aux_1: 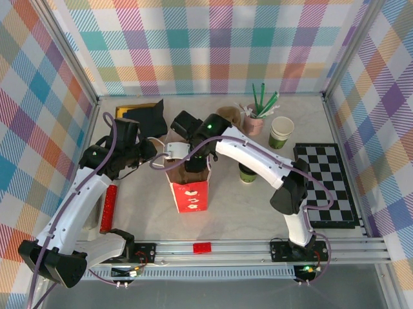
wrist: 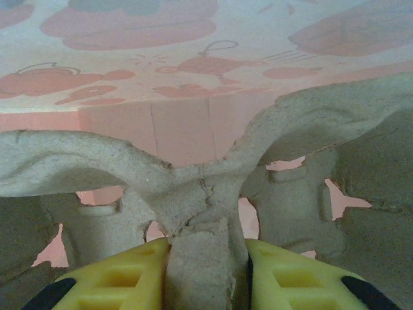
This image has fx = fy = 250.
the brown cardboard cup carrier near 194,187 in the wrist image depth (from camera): 69 millimetres.
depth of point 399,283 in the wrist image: 123 millimetres.
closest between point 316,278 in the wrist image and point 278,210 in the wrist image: Point 316,278 in the wrist image.
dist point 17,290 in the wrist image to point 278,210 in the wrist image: 111 millimetres.
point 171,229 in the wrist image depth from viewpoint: 69 millimetres.
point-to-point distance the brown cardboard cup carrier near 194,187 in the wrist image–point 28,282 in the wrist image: 84 millimetres.
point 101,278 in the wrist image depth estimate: 66 millimetres.
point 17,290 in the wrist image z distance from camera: 96 millimetres.
